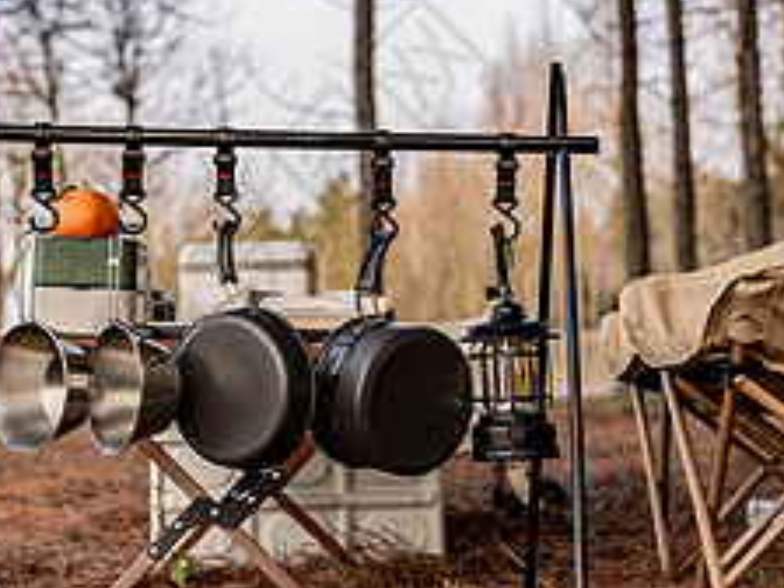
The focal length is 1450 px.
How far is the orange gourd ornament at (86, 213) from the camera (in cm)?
231.2
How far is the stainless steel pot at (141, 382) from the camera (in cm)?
194.1
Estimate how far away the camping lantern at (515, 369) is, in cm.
205.9
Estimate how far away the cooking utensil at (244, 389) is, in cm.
192.2
